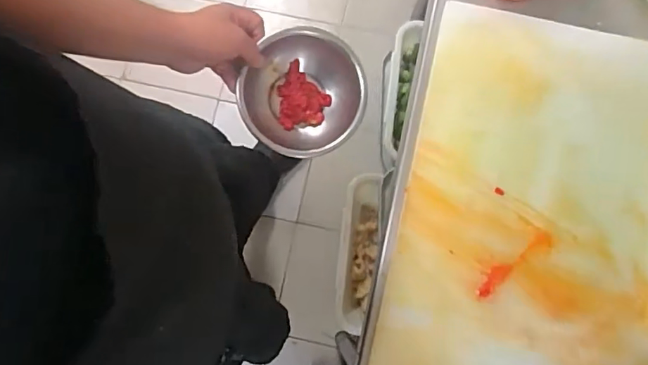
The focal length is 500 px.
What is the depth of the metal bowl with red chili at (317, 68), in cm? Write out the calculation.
Endpoints: (300, 26), (300, 160)
Physical size: about 16.8 cm
Size in the image = 160 - 26 = 134 px
Distance = focal length * physical size / size in the image = 500 * 16.8 / 134 = 62.7 cm
